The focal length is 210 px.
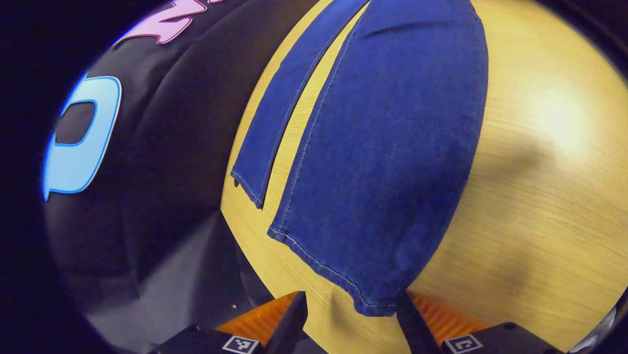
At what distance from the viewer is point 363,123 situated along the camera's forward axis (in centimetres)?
17.9

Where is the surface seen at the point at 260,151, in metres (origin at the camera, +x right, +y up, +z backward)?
(-0.098, 0.054, -0.366)

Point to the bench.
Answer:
[553,178]

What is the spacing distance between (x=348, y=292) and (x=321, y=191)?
114mm

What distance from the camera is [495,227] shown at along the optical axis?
0.08m

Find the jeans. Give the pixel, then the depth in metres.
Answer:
(391, 159), 0.147 metres

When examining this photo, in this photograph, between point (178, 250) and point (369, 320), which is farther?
point (178, 250)

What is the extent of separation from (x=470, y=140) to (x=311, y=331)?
278 millimetres

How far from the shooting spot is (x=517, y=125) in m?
0.08

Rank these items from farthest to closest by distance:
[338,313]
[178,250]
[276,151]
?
[178,250], [276,151], [338,313]

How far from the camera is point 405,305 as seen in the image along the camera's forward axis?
96 millimetres

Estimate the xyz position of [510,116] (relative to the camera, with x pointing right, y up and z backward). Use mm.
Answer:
(117, 50, -80)

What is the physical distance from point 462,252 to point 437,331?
60 millimetres

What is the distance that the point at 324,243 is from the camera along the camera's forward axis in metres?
0.19

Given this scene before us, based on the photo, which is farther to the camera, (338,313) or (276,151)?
(276,151)

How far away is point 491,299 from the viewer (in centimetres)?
6.7

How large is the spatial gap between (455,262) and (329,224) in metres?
0.12

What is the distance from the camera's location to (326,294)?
180 millimetres

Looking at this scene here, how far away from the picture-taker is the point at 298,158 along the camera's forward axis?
24.9cm
